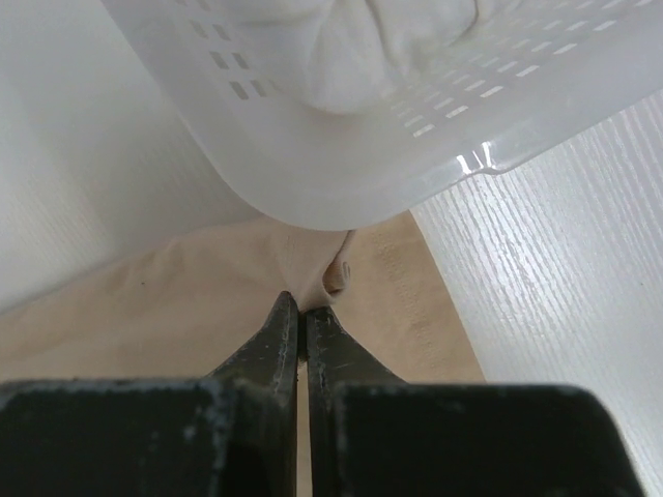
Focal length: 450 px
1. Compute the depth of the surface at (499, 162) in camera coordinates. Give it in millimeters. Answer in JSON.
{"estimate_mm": 119}
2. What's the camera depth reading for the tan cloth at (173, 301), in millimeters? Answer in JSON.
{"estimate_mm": 242}
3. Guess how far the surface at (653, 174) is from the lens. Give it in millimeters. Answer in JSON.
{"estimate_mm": 218}
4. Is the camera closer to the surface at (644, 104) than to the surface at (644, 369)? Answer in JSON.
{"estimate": true}
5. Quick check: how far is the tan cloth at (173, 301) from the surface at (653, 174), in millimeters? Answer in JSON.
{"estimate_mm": 249}
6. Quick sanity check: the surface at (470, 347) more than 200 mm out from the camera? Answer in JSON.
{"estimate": true}
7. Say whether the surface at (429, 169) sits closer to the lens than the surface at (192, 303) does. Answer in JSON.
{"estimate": true}
